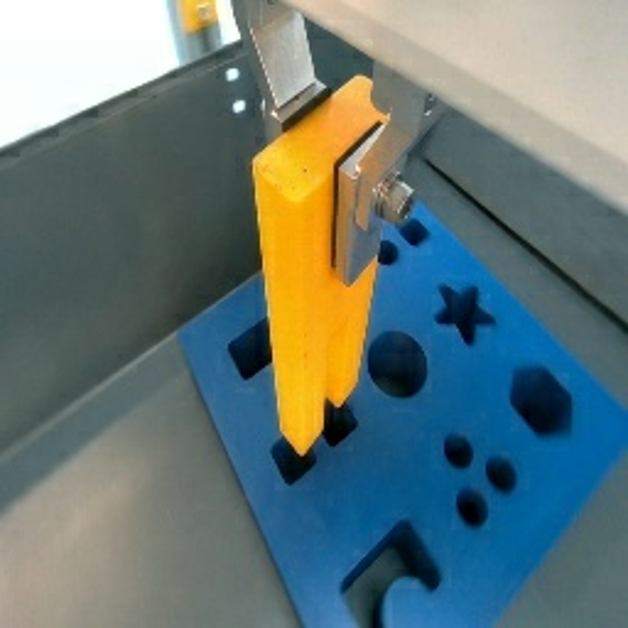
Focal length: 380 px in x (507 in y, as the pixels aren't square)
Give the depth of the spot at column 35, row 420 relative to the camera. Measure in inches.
11.8 inches, roughly.

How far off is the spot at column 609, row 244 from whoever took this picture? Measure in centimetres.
Around 34.4 centimetres.

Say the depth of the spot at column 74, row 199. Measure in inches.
It's 10.4 inches away.

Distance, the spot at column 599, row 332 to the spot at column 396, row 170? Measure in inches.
Roughly 13.1 inches.

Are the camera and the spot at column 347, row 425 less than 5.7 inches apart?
no

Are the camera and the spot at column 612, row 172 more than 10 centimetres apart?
no

